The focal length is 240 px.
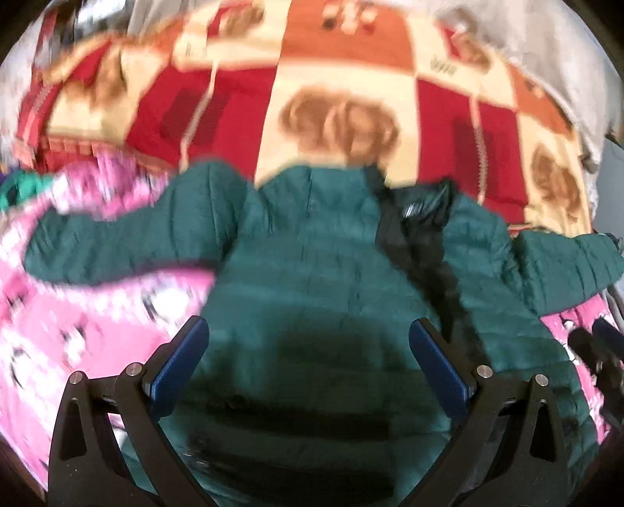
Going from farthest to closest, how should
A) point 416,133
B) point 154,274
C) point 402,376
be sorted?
point 416,133 > point 154,274 > point 402,376

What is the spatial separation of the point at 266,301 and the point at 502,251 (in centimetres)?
39.7

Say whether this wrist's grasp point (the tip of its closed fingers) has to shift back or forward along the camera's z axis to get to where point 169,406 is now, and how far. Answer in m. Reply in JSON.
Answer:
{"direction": "back", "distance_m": 0.067}

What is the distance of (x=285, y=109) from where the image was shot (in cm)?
36.2

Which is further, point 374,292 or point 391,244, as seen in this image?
point 391,244

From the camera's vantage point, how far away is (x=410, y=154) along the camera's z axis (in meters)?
0.349

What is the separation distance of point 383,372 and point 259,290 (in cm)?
11.4

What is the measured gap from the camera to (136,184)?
35.0cm

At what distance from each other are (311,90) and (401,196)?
0.246m

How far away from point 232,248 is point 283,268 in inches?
2.38

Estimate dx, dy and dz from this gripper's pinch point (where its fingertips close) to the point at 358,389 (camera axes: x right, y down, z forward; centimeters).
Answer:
(3.1, 4.9, 0.1)

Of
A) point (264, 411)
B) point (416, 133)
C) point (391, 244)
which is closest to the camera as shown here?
point (264, 411)

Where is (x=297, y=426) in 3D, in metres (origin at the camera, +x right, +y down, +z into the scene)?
(-0.006, 0.095, 0.110)

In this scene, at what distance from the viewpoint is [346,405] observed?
123 mm

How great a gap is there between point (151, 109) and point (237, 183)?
0.289 meters

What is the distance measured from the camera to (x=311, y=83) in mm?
353

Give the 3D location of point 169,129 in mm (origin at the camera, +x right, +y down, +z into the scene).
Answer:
(-254, -230, 339)

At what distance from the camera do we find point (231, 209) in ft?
0.827

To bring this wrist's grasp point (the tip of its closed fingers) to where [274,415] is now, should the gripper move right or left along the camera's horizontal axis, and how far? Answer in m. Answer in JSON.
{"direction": "left", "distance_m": 0.019}

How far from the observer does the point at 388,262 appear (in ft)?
0.890

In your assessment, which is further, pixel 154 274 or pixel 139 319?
pixel 154 274

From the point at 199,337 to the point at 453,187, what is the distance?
399 mm

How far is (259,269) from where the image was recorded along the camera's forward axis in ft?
0.698

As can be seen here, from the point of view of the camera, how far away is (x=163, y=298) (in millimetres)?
193

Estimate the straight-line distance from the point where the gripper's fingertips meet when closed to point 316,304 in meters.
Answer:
0.057

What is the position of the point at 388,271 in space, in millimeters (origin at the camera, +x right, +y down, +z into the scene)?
(87, 17, 253)
